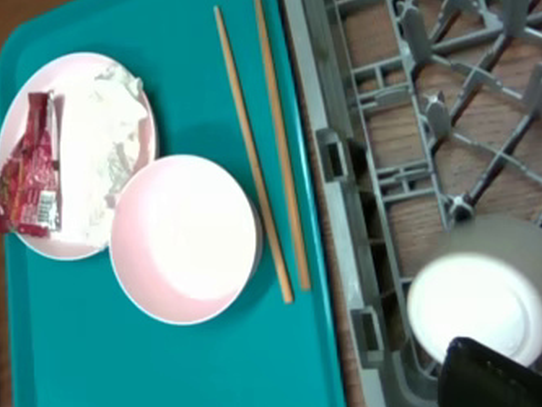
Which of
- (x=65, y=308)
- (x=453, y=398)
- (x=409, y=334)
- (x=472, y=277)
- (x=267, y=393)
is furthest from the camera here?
(x=65, y=308)

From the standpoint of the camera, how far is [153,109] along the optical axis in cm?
44.0

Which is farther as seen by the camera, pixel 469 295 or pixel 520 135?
pixel 520 135

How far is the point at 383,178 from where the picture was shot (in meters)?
0.370

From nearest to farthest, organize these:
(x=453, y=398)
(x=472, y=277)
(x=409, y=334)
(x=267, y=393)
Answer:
(x=453, y=398) → (x=472, y=277) → (x=409, y=334) → (x=267, y=393)

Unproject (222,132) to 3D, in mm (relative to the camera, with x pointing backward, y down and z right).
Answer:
(-416, -56, -40)

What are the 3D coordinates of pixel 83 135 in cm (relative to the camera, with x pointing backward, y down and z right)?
(-45.9, -6.1, -17.0)

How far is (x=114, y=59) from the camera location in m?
0.457

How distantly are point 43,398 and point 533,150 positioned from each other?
43.8cm

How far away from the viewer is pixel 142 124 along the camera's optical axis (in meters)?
0.412

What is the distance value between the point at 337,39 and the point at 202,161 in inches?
4.78

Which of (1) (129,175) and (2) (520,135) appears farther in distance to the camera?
(1) (129,175)

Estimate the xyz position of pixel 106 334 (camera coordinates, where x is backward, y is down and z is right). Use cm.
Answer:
(-44.5, 11.3, -14.2)

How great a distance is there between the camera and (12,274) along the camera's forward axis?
1.550 feet

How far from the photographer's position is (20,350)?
18.39 inches

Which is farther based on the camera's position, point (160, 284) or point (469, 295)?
point (160, 284)

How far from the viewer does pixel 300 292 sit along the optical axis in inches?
15.30

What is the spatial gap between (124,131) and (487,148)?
0.258 m

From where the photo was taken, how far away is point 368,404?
10.80 inches

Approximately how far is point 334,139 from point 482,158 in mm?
110

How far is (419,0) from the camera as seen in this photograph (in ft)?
1.207

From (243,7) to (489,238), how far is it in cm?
25.8

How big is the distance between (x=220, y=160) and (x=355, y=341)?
0.190 m
